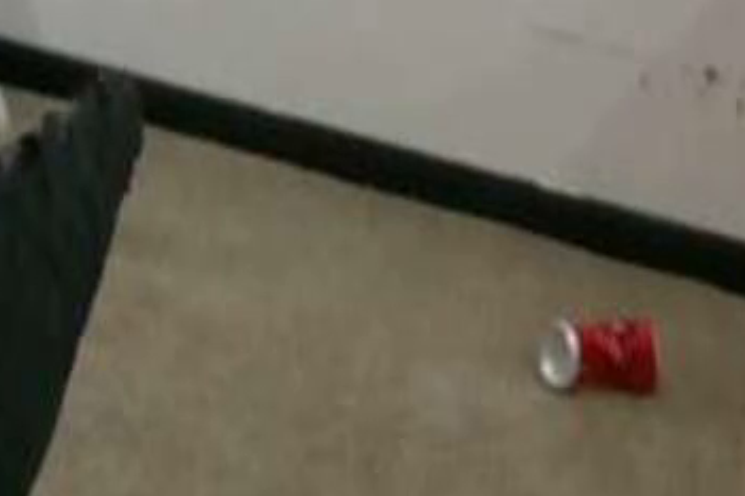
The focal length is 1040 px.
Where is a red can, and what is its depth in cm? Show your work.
Pixel: (605, 352)
Endpoints: (539, 357), (658, 357)
Span in the image = 658 - 539 = 119 px
True span: about 12.3 cm
Distance = focal length * true span / span in the image = 1040 * 12.3 / 119 = 107.5 cm
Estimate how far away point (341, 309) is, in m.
1.092
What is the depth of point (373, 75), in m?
1.292
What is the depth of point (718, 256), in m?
1.262
